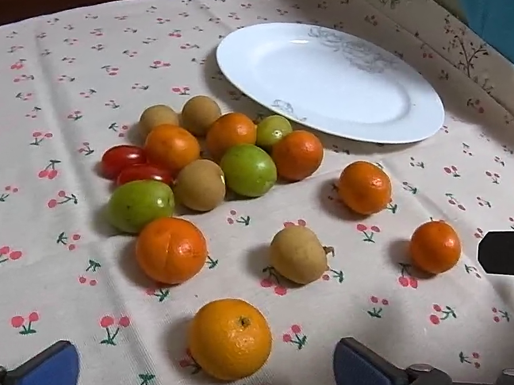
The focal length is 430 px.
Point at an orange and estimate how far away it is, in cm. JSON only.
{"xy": [228, 335], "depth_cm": 16.5}
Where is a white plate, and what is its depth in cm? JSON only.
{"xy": [330, 81], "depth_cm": 34.8}
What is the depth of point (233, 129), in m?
0.256
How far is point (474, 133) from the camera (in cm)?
32.8
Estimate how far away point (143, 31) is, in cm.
38.8
